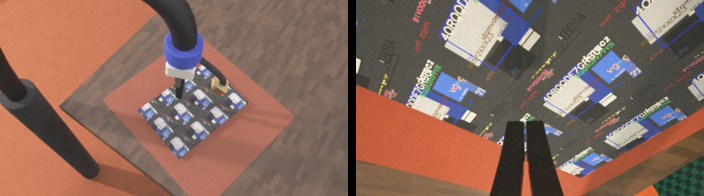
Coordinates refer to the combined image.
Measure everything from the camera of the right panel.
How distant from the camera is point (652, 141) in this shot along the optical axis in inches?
6.42

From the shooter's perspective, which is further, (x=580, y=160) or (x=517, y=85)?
(x=580, y=160)

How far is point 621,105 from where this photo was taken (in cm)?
12.0

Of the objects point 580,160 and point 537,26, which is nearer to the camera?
point 537,26

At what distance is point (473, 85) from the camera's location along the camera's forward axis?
0.104m

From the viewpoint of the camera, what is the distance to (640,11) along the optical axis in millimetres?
83

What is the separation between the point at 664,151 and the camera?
0.174 metres

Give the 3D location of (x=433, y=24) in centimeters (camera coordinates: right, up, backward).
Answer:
(-4.4, 3.4, -8.2)

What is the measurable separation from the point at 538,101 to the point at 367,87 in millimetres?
98

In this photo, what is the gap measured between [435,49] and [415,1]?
0.071 feet

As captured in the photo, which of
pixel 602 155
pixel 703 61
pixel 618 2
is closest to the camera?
pixel 618 2

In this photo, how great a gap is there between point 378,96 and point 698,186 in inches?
23.99

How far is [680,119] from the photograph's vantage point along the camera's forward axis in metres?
0.132

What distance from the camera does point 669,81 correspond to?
109 mm

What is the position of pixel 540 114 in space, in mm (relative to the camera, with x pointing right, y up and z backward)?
(7, -12, -121)

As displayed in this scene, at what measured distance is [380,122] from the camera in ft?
0.430

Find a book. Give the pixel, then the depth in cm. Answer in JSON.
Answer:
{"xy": [540, 67], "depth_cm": 9.9}

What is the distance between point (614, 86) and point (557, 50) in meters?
0.045
